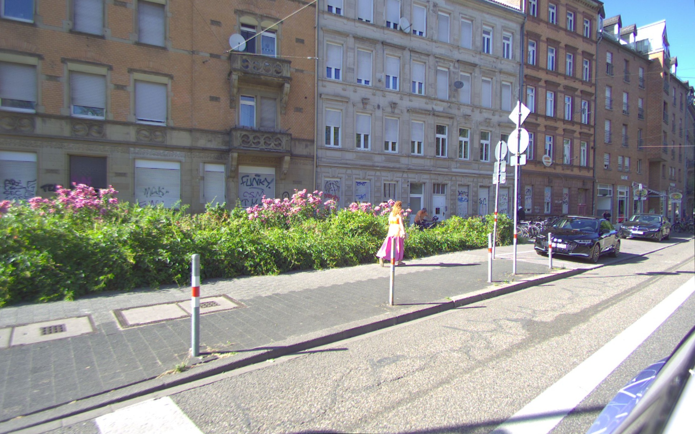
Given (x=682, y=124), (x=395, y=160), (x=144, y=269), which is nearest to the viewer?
(x=144, y=269)

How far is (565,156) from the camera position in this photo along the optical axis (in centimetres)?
2732

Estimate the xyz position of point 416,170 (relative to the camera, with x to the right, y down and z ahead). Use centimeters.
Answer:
(441, -244, 2153)

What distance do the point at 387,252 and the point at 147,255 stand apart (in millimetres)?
5426

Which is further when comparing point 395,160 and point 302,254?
point 395,160

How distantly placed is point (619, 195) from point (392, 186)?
75.5ft

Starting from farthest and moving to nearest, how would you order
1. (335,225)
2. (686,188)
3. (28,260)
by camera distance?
(686,188), (335,225), (28,260)

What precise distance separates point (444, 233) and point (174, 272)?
1039 cm

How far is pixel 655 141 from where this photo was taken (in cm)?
3353

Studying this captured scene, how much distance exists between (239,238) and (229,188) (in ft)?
31.9

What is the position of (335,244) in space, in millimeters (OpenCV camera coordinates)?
(-202, 805, 9494)

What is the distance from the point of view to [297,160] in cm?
1845

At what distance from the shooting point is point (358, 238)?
1022 centimetres

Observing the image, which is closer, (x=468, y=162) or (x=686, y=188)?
(x=468, y=162)

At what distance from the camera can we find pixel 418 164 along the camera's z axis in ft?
71.0

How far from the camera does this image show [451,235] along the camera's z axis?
13376 millimetres

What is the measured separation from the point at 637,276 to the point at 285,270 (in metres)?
8.80

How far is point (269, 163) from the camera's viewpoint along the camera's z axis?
17839mm

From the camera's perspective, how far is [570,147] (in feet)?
87.6

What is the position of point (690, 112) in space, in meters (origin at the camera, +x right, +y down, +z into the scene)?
(39.56, -11.00, 40.90)

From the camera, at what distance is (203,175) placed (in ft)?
54.5

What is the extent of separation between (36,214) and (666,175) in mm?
48006

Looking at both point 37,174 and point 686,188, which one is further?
point 686,188
